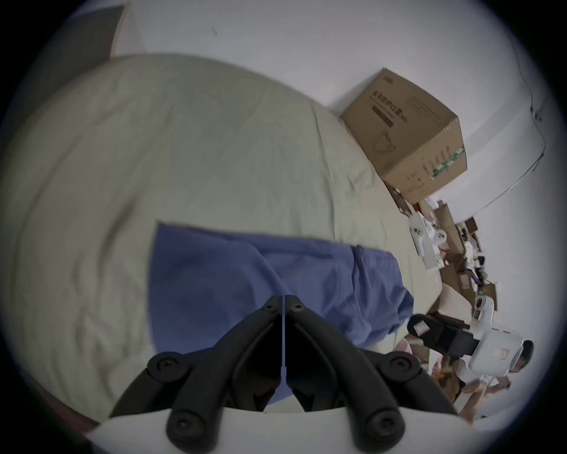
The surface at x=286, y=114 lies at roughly 408 millimetres from the camera.
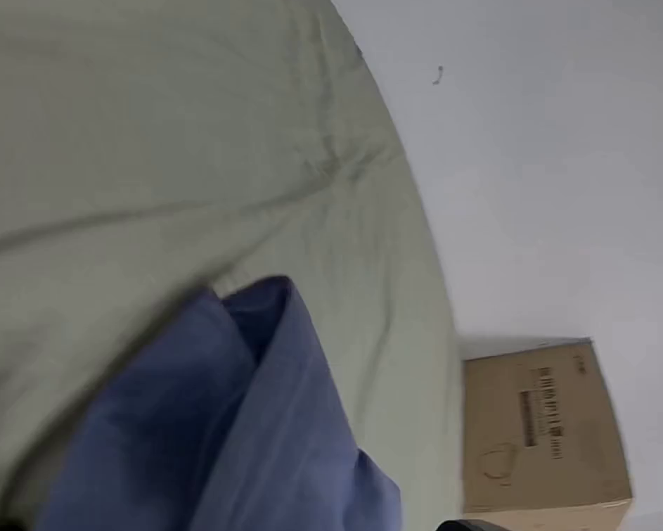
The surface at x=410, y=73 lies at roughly 973 millimetres from the camera.
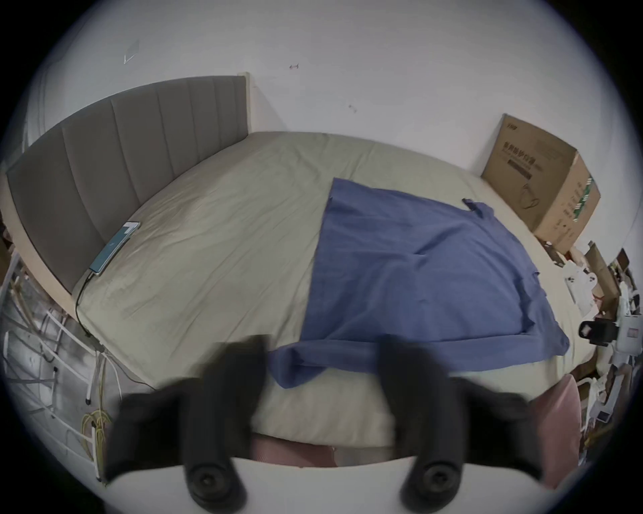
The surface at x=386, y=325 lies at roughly 209 millimetres from the camera.
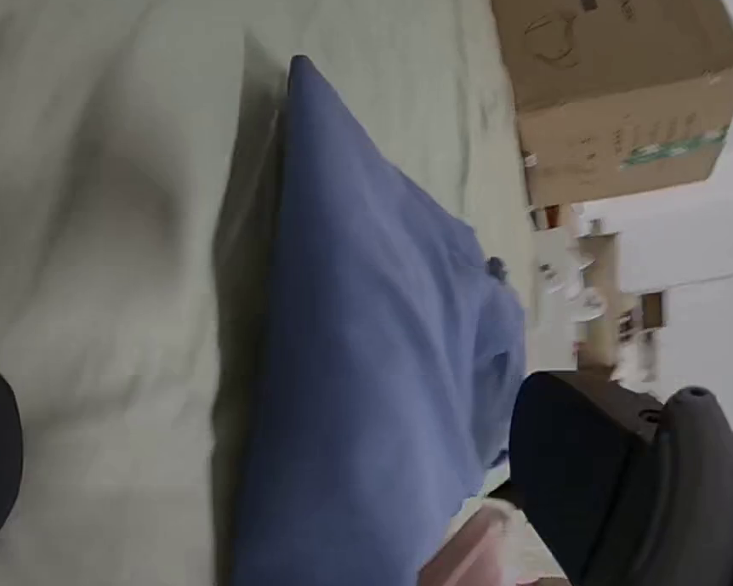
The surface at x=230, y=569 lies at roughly 135 millimetres from the camera.
